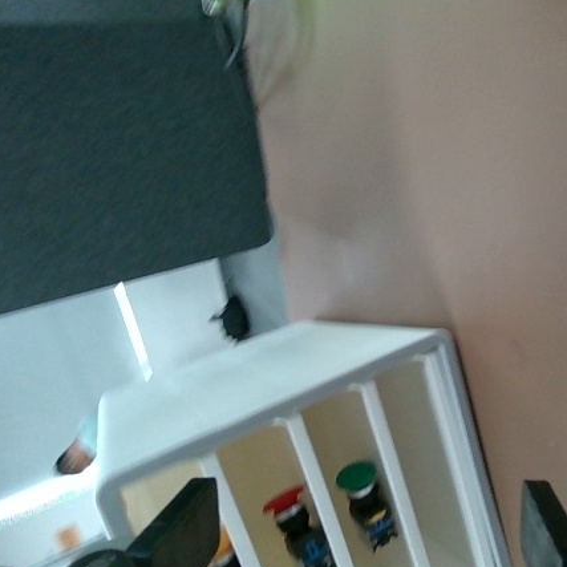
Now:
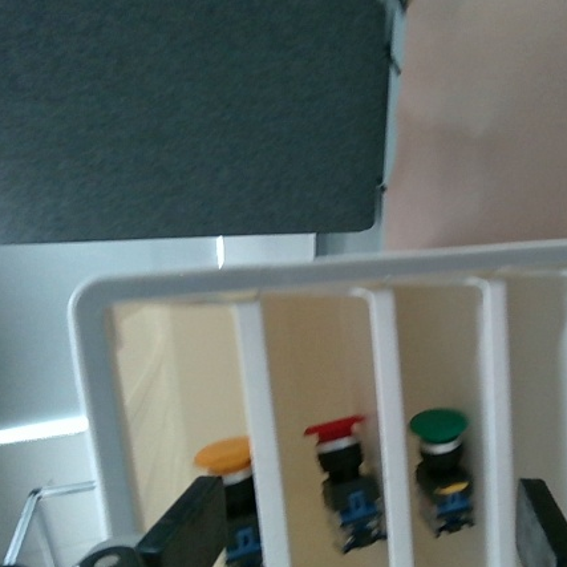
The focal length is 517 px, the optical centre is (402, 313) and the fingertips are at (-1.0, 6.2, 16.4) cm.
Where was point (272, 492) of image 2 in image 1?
[251, 560]
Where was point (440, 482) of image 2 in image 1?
[367, 514]
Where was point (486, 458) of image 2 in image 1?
[393, 492]
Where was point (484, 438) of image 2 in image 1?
[387, 480]
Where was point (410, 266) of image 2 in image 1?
[308, 395]
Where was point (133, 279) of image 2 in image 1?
[130, 470]
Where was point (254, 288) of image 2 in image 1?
[209, 445]
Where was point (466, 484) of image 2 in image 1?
[385, 510]
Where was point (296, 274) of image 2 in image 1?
[235, 428]
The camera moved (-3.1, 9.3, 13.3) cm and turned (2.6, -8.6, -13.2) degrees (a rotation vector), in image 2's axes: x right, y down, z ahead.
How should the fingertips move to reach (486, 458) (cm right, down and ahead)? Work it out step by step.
In image 1: (393, 492)
Lens distortion: small
Corrected for the turn = (393, 492) rotated by (-2.6, 8.6, 13.2) degrees = (426, 521)
Parallax in y = 521 - 458 = 63 px
Pixels from centre = 521 - 313 = 208 px
Depth = (focal length * move down - pixels from centre * move ahead) / parallax = (517 * 9.3 - 208 * 13.3) / 63 = (4808.1 - 2766.4) / 63 = 2041.7 / 63 = 32.4 cm
Right of the camera = (x - centre x) * depth / focal length = (486 - 402) * 32.4 / 517 = 5.3 cm
Down from the camera = (y - centre y) * depth / focal length = (458 - 313) * 32.4 / 517 = 9.1 cm
From the fingertips = (right, down, depth) - fingertips = (5.3, 9.1, 32.4) - (-1.0, 6.2, 16.4) = (6.3, 2.9, 16.0) cm
If I closed now, would that point be between the fingertips? no
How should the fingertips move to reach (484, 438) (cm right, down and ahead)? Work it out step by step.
In image 1: (387, 480)
Lens distortion: small
Corrected for the turn = (387, 480) rotated by (-2.6, 8.6, 13.2) degrees = (423, 507)
Parallax in y = 507 - 438 = 69 px
Pixels from centre = 507 - 313 = 194 px
Depth = (focal length * move down - pixels from centre * move ahead) / parallax = (517 * 9.3 - 194 * 13.3) / 69 = (4808.1 - 2580.2) / 69 = 2227.9 / 69 = 32.3 cm
Right of the camera = (x - centre x) * depth / focal length = (484 - 402) * 32.3 / 517 = 5.1 cm
Down from the camera = (y - centre y) * depth / focal length = (438 - 313) * 32.3 / 517 = 7.8 cm
From the fingertips = (right, down, depth) - fingertips = (5.1, 7.8, 32.3) - (-1.0, 6.2, 16.4) = (6.1, 1.6, 15.9) cm
If I closed now, would that point be between the fingertips? no
